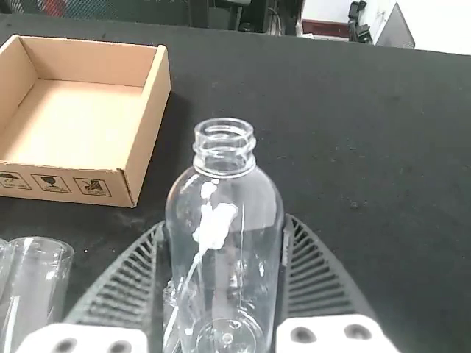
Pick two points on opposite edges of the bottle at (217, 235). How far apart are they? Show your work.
True size ≈ 3.8 cm
Edges: (168, 235), (281, 235)
Apparent size = 281 − 168 = 113 px
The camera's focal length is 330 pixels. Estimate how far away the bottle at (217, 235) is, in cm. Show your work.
Depth = focal length × true size / apparent size = 330 × 3.8 / 113 = 11.1 cm
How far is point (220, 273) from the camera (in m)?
0.110
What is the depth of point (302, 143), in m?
0.300
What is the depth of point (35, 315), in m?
0.202
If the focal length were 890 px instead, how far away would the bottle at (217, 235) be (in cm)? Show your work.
Depth = focal length × true size / apparent size = 890 × 3.8 / 113 = 29.9 cm
